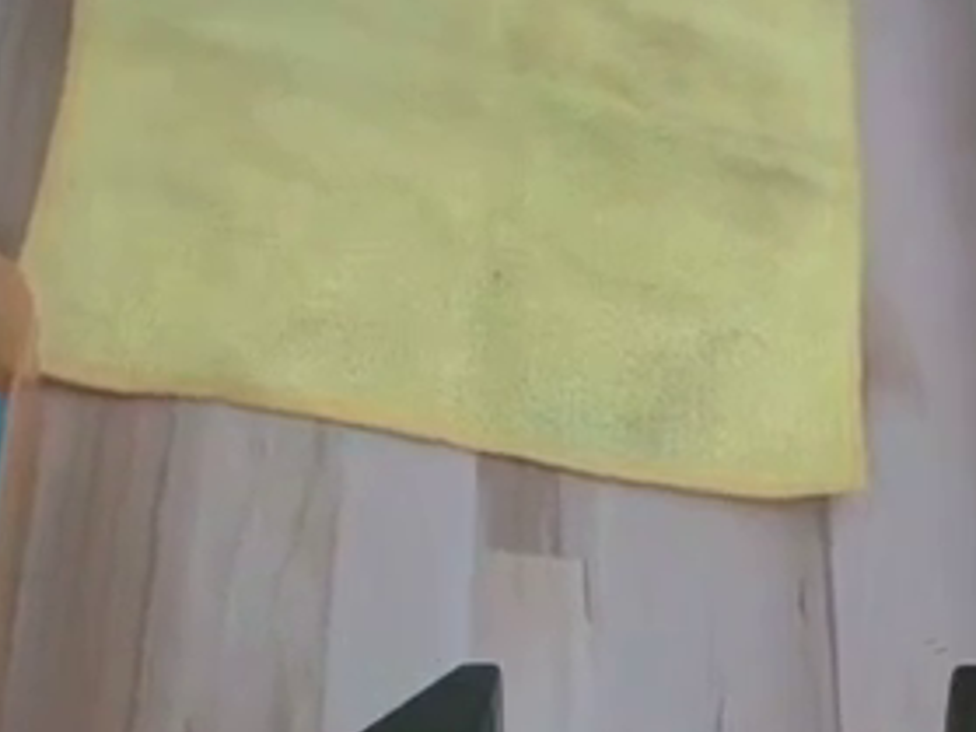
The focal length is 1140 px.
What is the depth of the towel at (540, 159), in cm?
42.7
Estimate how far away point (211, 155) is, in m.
0.39
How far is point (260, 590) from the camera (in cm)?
35.3
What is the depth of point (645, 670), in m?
0.38
